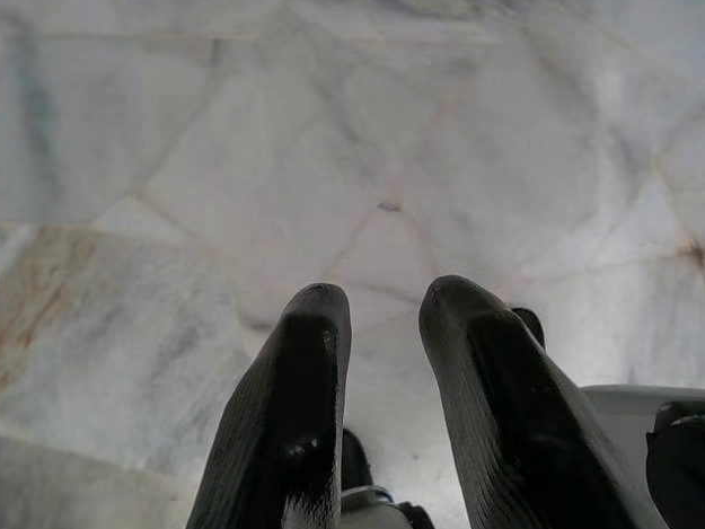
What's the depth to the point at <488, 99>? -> 71.6 cm
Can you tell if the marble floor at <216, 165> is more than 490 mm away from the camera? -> Yes
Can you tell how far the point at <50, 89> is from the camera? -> 82.4 cm
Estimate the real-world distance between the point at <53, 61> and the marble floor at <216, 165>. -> 41.7 cm
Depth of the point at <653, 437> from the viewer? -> 32.0 cm
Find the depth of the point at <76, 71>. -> 82.8 cm
